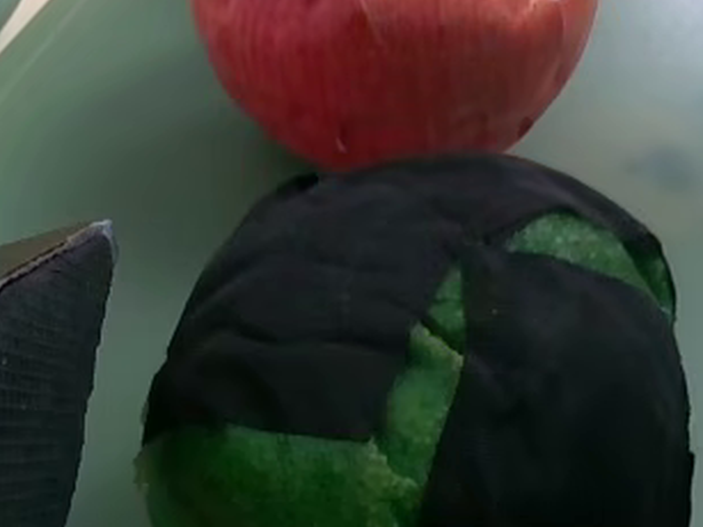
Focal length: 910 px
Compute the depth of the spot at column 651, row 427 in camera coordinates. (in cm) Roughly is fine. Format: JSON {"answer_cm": 8}
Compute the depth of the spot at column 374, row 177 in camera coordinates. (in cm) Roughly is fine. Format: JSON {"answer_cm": 10}
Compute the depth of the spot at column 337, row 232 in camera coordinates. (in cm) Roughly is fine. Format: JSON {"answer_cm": 9}
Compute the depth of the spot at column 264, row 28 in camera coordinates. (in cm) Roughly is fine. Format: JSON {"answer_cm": 15}
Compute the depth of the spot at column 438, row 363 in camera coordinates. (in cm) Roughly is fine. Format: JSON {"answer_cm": 8}
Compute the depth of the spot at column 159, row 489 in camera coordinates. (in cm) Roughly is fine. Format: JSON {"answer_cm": 9}
